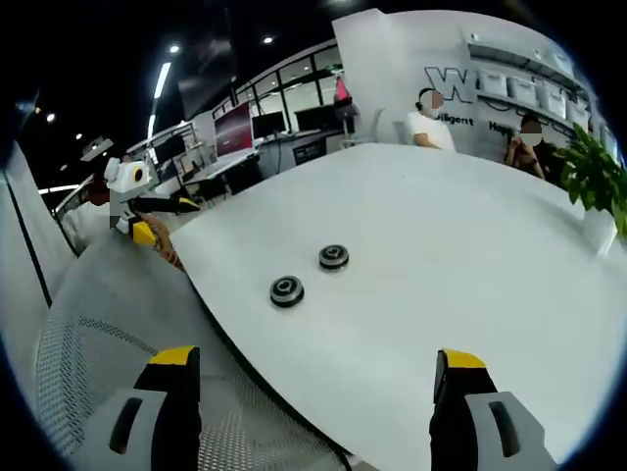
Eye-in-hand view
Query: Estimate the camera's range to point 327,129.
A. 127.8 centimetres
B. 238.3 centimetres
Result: B
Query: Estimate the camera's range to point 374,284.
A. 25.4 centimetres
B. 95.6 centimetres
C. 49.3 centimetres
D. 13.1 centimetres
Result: A
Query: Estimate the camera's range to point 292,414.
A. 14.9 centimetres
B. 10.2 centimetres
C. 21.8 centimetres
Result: A
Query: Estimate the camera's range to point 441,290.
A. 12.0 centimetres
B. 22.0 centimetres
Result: B
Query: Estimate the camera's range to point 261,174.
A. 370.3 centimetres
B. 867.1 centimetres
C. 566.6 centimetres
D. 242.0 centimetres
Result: D
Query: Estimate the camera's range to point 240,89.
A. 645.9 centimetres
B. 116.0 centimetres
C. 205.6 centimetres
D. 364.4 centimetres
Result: D
